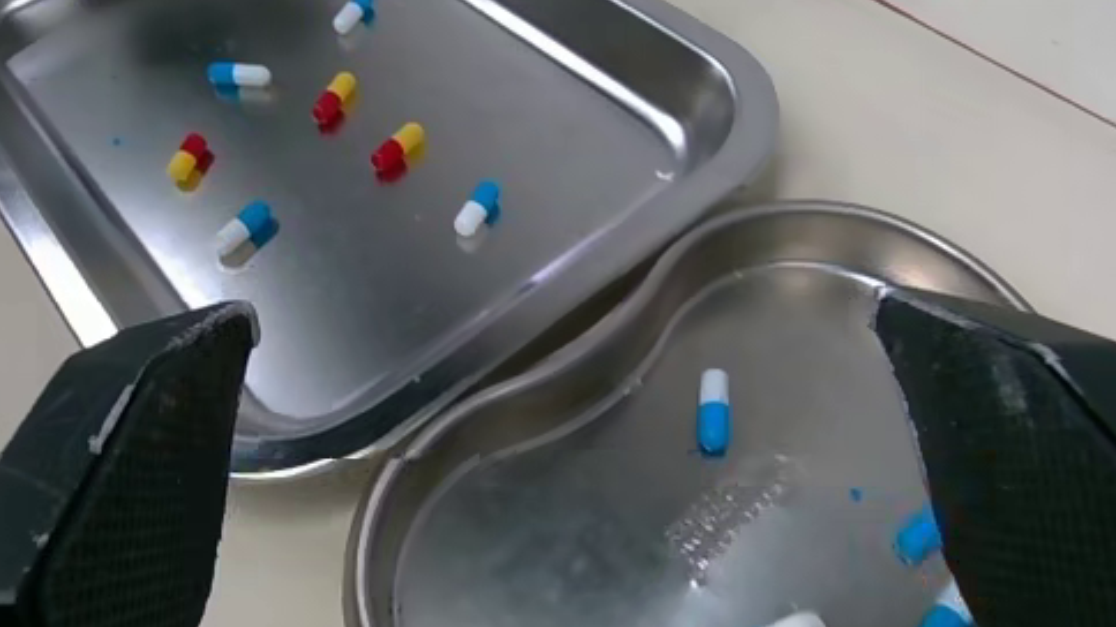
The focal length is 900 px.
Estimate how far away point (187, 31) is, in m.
0.36
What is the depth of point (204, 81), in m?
0.34
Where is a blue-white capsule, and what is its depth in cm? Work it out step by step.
Location: (713, 425)
Edge pixels: (713, 369), (713, 455)
Size in the image = 455 - 369 = 86 px
Actual size ≈ 2.3 cm
Distance = focal length · actual size / size in the image = 900 · 2.3 / 86 = 24.1 cm
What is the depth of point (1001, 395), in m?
0.08
